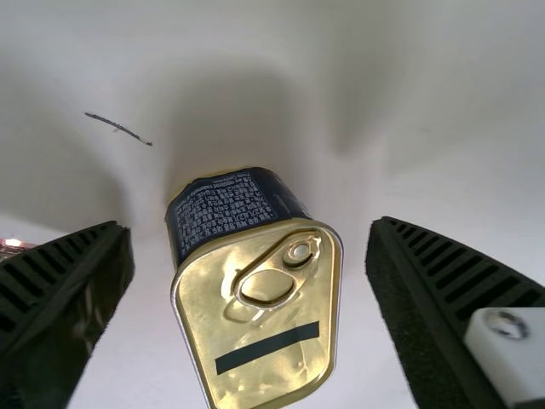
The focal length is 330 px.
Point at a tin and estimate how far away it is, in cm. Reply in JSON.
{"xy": [256, 285], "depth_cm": 10.2}
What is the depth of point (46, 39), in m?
0.091
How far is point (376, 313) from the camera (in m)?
0.220
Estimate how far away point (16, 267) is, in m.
0.084
